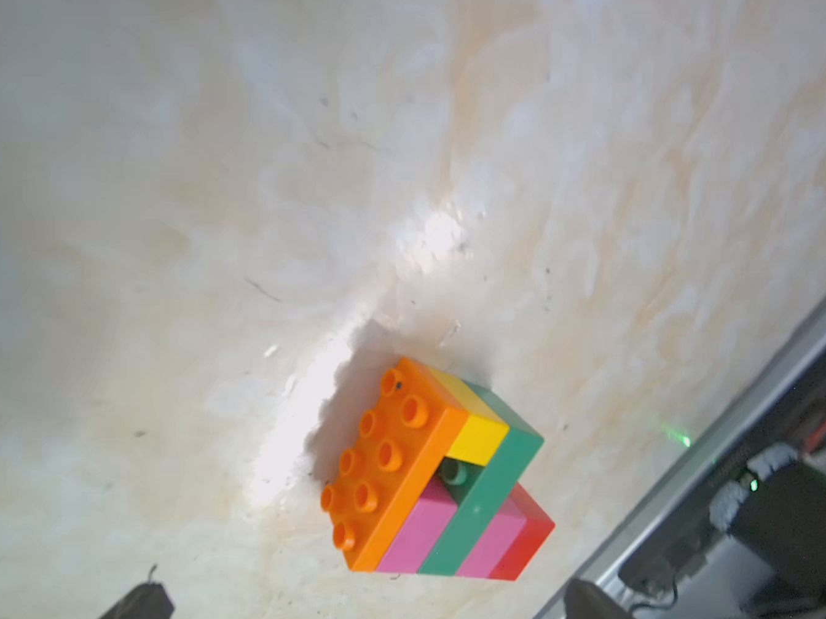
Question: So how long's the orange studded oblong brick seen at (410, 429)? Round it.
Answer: 6 centimetres, roughly.

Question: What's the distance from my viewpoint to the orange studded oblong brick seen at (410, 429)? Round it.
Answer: The camera is 13 centimetres from the orange studded oblong brick seen at (410, 429).

